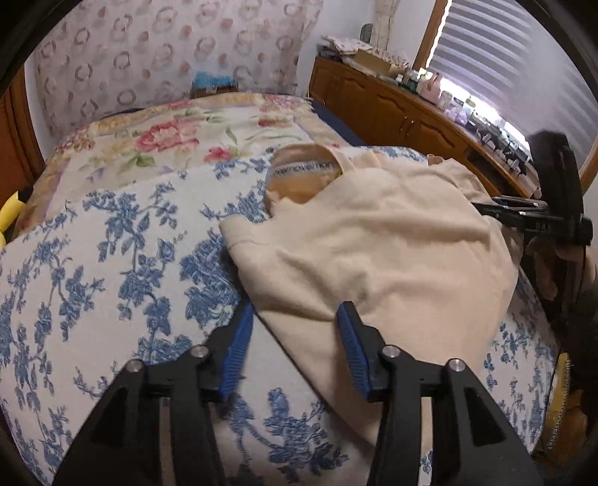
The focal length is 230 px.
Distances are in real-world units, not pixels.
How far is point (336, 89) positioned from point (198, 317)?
1.963m

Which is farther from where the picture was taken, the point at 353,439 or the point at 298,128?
the point at 298,128

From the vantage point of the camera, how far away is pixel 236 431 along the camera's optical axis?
0.085m

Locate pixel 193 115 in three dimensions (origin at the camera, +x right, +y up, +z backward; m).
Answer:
(-0.464, 0.593, -0.822)

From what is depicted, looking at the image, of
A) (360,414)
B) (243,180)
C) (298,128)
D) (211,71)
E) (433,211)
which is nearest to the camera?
(360,414)

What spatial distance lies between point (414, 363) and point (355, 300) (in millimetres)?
54

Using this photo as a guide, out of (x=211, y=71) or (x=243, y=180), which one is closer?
(x=243, y=180)

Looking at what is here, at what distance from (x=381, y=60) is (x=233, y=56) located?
1097 mm

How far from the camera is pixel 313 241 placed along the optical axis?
13.5 centimetres

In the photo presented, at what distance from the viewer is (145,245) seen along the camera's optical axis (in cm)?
13.5

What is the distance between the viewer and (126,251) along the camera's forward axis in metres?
0.128

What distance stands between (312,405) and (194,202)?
16.3 centimetres

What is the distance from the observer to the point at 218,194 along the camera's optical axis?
0.575 feet

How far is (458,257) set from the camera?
136 mm

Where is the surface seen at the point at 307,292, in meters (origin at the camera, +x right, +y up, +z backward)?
(0.005, -0.024, -0.120)

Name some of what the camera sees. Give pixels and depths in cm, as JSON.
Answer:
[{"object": "blue-flowered bed cover", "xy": [112, 262], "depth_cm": 12.1}, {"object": "small cream garment", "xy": [374, 247], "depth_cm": 13.3}, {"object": "wooden dresser", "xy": [392, 108], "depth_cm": 116.5}]

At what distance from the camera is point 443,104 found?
3.413 feet

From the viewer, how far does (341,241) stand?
0.440 feet
